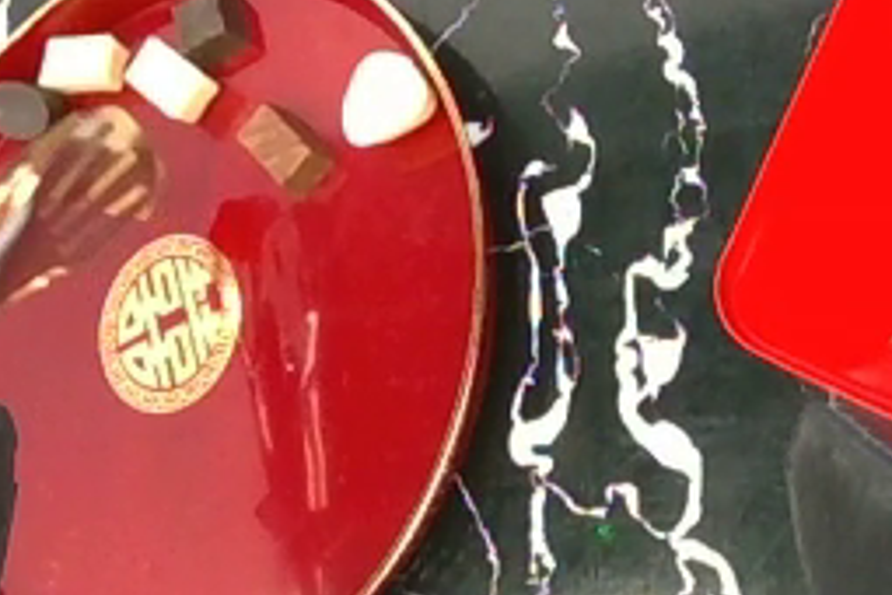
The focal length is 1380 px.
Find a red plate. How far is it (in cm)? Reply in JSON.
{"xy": [208, 526], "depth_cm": 50.3}
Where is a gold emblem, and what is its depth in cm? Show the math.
Location: (169, 323)
Opposite edges: (169, 236), (169, 411)
Size in pixels = 411 - 236 = 175 px
Real size ≈ 7.0 cm
Depth = focal length * real size / size in pixels = 1380 * 7.0 / 175 = 55.2 cm
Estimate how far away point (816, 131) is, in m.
0.416
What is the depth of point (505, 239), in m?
0.470
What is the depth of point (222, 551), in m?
0.497
